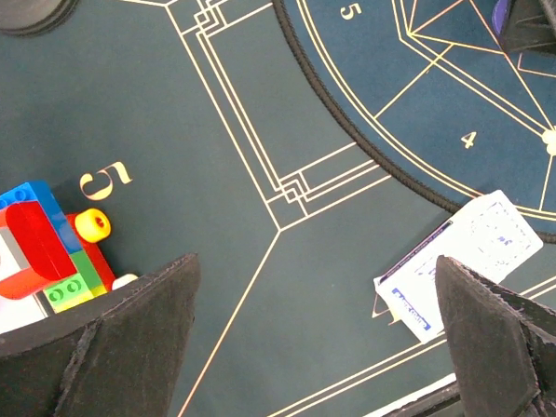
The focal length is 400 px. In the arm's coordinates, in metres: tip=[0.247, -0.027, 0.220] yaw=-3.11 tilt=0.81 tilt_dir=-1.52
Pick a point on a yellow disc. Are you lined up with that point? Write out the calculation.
Yellow disc: pixel (92, 223)
Going straight down, the gripper lands at: (331, 217)
Error right in the image ≈ -0.198 m
Error up in the image ≈ -0.006 m
Image right, in the arm's axes = (cos(yaw), sin(yaw)) = (cos(-3.11), sin(-3.11)) = (-1.000, -0.032)
Image up, in the arm's axes = (-sin(yaw), cos(yaw)) = (0.032, -1.000)
Move = error right × image right + error up × image up = -0.198 × (-1.000, -0.032) + (-0.006) × (0.032, -1.000) = (0.198, 0.012) m
New position = tip + move = (0.247, -0.027) + (0.198, 0.012) = (0.445, -0.015) m
Length of the move = √(0.198² + 0.012²) = 0.198 m
Lined up (within 0.02 m)? 0.198 ≥ 0.02, so no
